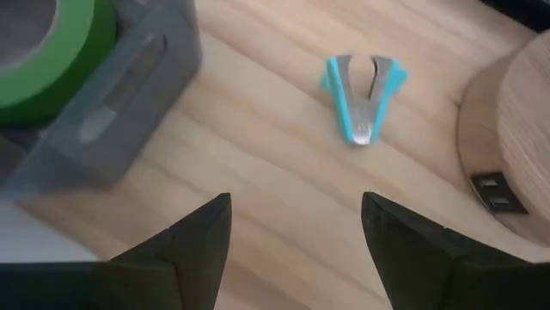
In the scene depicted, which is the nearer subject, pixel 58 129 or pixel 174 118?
pixel 58 129

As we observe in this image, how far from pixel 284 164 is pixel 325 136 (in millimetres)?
34

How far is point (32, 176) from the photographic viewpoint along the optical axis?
0.331 feet

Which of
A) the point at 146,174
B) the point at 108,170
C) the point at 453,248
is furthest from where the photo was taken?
the point at 146,174

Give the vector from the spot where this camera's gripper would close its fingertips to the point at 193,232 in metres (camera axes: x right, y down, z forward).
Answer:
(-0.030, 0.001, -0.039)

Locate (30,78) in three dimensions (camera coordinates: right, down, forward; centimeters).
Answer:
(-13.4, -4.3, 15.3)

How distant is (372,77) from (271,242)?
0.131m

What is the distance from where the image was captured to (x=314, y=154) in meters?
0.183

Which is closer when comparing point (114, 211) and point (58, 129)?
point (58, 129)

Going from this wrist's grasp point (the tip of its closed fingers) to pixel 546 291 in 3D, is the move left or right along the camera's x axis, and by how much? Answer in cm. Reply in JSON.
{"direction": "right", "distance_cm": 3.1}

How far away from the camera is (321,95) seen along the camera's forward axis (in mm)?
189

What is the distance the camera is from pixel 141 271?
4.5cm

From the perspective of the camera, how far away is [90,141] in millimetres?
121

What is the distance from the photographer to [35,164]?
0.099 m

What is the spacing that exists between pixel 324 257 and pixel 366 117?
0.298 feet

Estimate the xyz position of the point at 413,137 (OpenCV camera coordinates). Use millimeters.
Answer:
(96, -13, 188)

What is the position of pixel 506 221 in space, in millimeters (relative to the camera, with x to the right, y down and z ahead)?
(149, 41, 176)

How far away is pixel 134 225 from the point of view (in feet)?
0.559

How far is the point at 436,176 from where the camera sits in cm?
18.4

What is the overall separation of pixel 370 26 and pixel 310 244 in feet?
0.522

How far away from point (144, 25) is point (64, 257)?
145mm

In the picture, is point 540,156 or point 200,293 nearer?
point 200,293

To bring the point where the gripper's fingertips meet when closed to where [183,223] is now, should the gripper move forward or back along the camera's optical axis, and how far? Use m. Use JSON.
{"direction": "back", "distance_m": 0.033}

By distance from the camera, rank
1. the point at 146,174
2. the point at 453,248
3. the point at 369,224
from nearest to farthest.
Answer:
the point at 453,248 < the point at 369,224 < the point at 146,174

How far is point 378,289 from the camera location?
0.171 meters

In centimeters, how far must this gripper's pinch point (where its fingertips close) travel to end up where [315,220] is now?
7.2

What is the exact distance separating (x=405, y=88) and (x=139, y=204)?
0.193 metres
